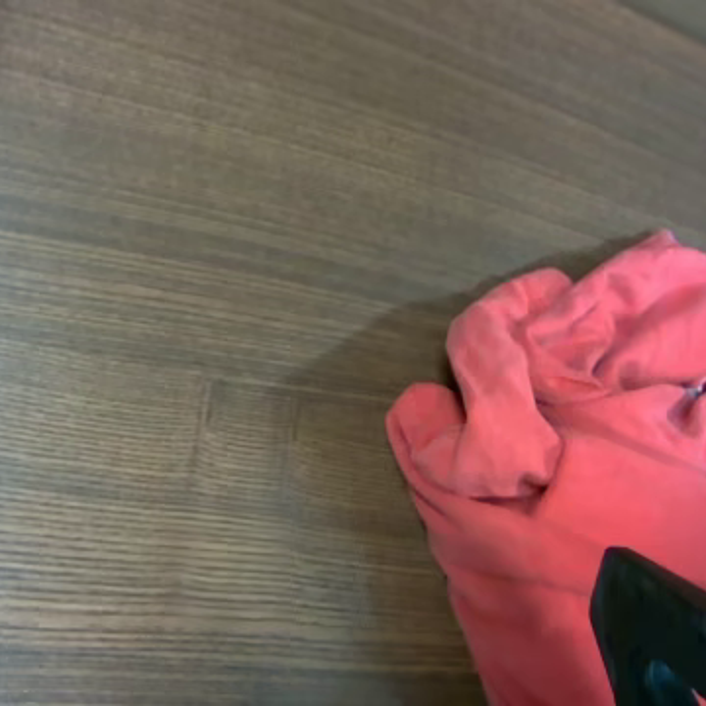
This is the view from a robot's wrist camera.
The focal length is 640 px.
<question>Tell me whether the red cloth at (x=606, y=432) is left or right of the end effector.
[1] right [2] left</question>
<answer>[1]</answer>
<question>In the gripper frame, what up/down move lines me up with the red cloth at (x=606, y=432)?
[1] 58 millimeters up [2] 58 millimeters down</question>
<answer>[2]</answer>
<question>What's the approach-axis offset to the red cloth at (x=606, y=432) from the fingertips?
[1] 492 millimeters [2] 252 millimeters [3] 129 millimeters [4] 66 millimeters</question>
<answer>[3]</answer>
